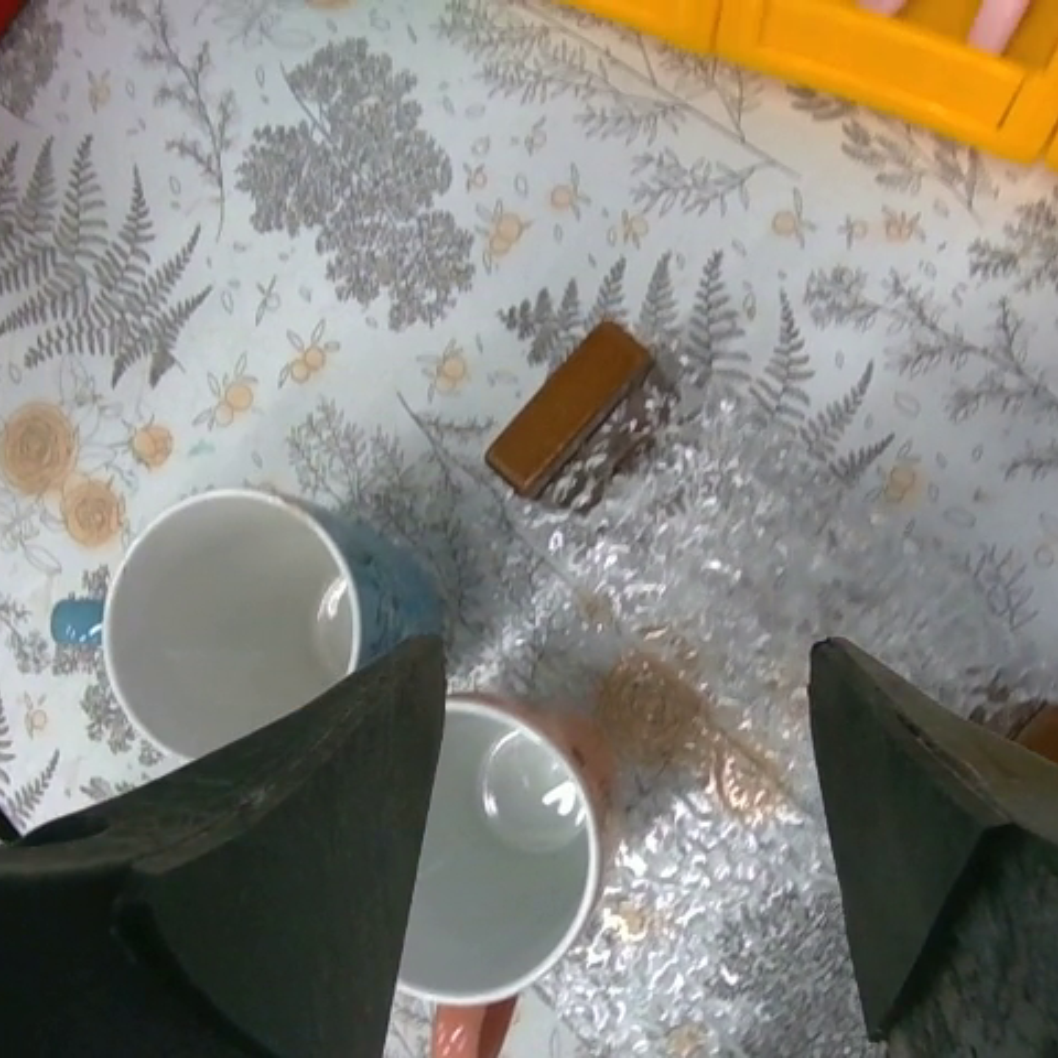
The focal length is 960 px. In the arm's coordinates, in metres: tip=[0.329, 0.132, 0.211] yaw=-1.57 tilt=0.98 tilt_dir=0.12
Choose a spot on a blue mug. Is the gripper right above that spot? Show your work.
Blue mug: pixel (267, 594)
Spot straight below the gripper: (731, 640)
Offset right in the picture ~ -0.157 m
Offset up in the picture ~ 0.018 m
Picture right, in the arm's axes = (cos(yaw), sin(yaw)) = (cos(-1.57), sin(-1.57)) = (0.001, -1.000)
Picture up, in the arm's axes = (-sin(yaw), cos(yaw)) = (1.000, 0.001)
Move = offset right * picture right + offset up * picture up = -0.157 * (0.001, -1.000) + 0.018 * (1.000, 0.001) = (0.018, 0.157) m
Target = tip + move = (0.329, 0.132) + (0.018, 0.157) = (0.347, 0.289) m
Distance to move = sqrt(0.018**2 + 0.157**2) = 0.158 m
Lined up (within 0.02 m)? 0.158 >= 0.02, so no
